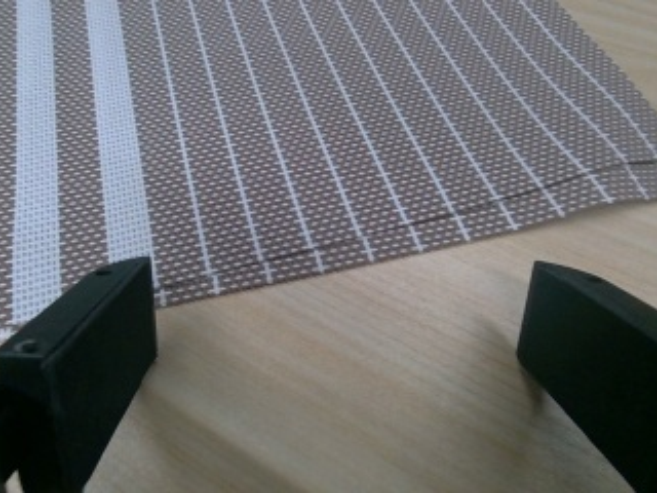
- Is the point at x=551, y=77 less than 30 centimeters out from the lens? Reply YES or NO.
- YES
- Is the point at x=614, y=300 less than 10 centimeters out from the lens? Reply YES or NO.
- YES
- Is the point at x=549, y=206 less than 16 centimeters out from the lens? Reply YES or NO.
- YES
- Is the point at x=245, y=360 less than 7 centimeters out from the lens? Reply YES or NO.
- NO
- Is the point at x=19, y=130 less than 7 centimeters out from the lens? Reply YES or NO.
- NO
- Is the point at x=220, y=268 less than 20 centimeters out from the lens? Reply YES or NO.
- YES
